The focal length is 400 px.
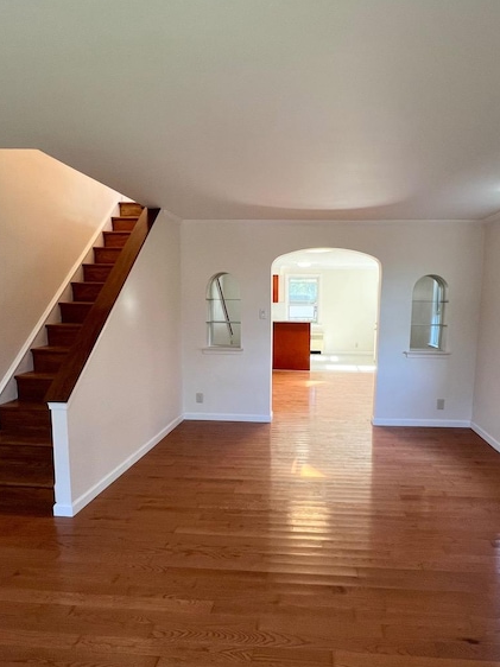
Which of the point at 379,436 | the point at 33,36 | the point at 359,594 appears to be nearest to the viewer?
the point at 33,36

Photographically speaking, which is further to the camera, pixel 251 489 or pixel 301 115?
pixel 251 489

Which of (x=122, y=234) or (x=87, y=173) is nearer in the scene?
(x=87, y=173)

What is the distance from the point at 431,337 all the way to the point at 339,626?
391 cm

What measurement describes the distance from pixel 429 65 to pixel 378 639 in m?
2.42

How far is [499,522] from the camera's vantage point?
257 cm

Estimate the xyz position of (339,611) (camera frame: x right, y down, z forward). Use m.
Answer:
(0.44, 1.35, 1.84)

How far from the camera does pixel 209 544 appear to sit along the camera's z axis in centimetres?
246

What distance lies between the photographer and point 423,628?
1707mm

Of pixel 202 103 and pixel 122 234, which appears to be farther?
pixel 122 234

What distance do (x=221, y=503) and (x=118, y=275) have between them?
2.06 meters

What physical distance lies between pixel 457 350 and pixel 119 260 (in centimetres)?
385

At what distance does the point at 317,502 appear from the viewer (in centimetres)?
295

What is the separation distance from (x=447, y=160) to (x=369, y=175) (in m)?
0.55

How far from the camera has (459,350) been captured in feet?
15.1

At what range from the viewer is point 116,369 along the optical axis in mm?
3460

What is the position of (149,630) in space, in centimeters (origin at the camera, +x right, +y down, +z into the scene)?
(-44, 134, 180)

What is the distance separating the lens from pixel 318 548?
2.37 meters

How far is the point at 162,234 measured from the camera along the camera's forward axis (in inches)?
172

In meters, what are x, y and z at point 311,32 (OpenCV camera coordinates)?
(0.23, -1.05, 1.44)

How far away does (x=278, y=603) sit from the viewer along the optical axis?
192 cm

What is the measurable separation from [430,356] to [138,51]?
423 cm

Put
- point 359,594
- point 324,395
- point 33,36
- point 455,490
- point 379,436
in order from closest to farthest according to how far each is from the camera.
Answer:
point 33,36 → point 359,594 → point 455,490 → point 379,436 → point 324,395
